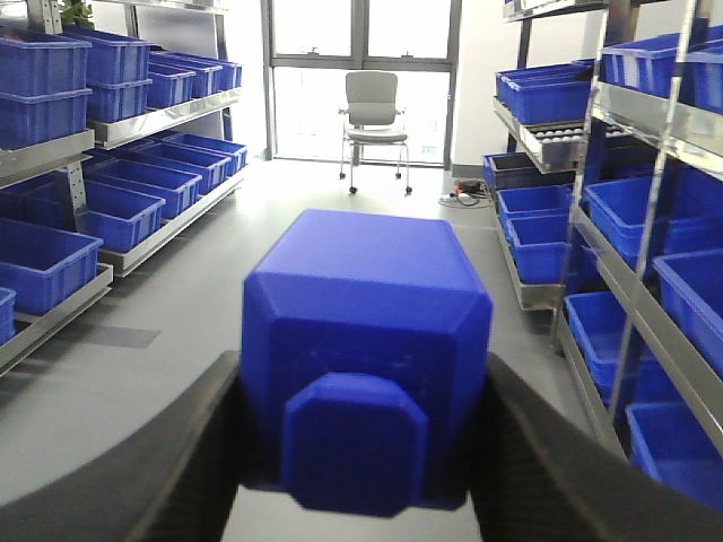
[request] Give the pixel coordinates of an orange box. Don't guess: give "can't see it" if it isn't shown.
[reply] can't see it
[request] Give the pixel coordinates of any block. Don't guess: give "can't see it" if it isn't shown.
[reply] column 367, row 328
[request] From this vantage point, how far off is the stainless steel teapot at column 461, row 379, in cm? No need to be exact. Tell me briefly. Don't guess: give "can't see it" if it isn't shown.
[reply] can't see it
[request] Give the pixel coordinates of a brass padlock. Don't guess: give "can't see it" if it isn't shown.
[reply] can't see it
